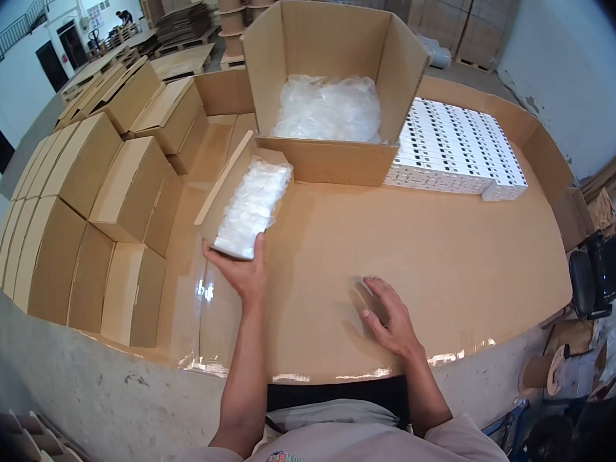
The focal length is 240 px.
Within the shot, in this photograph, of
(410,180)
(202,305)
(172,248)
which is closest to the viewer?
(202,305)

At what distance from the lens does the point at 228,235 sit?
0.413 metres

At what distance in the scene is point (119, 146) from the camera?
0.377m

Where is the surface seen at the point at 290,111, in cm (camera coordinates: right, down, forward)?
(-4.4, -31.2, 56.1)

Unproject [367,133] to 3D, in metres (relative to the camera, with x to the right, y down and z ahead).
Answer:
(0.164, -0.261, 0.587)

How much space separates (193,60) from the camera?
6.177 ft

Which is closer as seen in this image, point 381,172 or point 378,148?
point 378,148

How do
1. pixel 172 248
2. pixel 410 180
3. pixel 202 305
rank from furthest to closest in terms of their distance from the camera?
pixel 410 180, pixel 172 248, pixel 202 305

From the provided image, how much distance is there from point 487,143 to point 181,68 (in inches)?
114.90

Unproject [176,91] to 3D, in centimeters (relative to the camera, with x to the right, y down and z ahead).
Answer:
(-32.7, -34.2, 44.5)

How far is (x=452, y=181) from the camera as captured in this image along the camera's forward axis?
54.4 cm

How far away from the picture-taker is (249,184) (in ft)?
1.486

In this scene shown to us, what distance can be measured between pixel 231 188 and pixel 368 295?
0.347m

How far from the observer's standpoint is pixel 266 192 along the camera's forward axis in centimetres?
44.8

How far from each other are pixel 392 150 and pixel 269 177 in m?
0.265

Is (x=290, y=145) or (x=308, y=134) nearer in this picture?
(x=290, y=145)

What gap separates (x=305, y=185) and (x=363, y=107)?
11.06 inches

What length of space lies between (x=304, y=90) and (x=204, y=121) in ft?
1.057

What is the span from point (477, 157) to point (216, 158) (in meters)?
0.766

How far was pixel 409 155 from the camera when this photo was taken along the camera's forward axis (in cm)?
52.5

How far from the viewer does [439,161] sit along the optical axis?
0.524 metres

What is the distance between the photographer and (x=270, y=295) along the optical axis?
0.456 metres

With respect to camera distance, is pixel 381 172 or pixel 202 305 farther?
pixel 381 172
